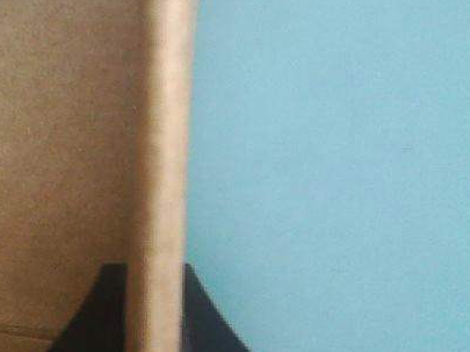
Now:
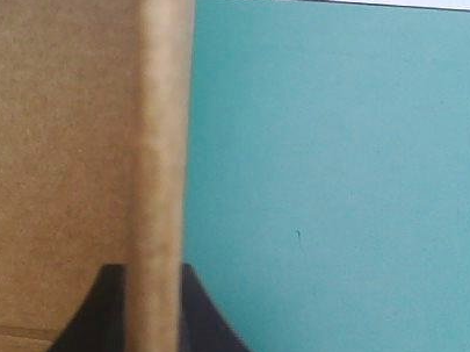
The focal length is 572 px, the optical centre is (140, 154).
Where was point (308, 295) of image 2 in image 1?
[386, 243]
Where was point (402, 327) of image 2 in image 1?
out of view
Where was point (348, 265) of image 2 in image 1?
[451, 210]
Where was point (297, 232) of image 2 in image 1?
[389, 151]
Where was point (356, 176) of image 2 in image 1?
out of view
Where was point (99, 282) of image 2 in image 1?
on the gripper
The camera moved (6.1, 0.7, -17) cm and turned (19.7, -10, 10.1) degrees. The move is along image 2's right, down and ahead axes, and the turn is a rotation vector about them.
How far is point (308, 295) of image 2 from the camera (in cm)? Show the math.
Match in image 1: (386, 243)
Lens distortion: small
Corrected for the turn = (386, 243) rotated by (-19.7, 10, -10.1) degrees = (589, 419)
Disparity in x = 589 − 308 = 281 px
Pixels from centre = 589 − 140 = 449 px
Depth = (focal length × move right − pixels from centre × move ahead) / disparity = (572 × 6.1 − 449 × (-17)) / 281 = (3489.2 − (-7633)) / 281 = 11122.2 / 281 = 39.6 cm
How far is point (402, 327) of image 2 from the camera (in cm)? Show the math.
Match in image 1: out of view, so can't triangulate
Depth by eye ≈ 37.7 cm
